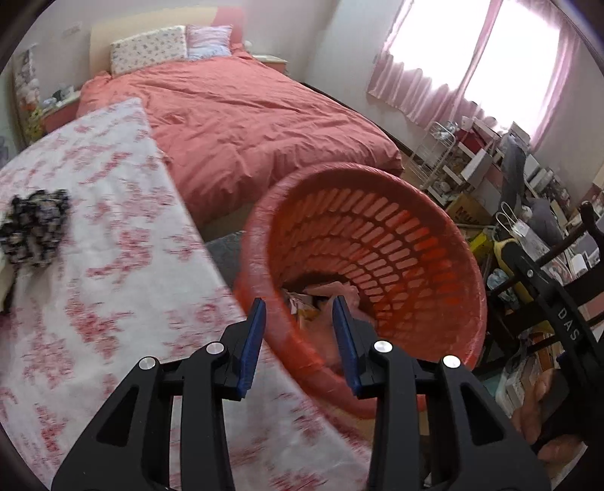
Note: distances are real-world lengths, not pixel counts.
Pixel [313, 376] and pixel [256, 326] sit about 6.8 centimeters from each other.
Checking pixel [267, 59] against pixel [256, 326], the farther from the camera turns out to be pixel [267, 59].
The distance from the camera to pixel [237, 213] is 67.2 centimeters.
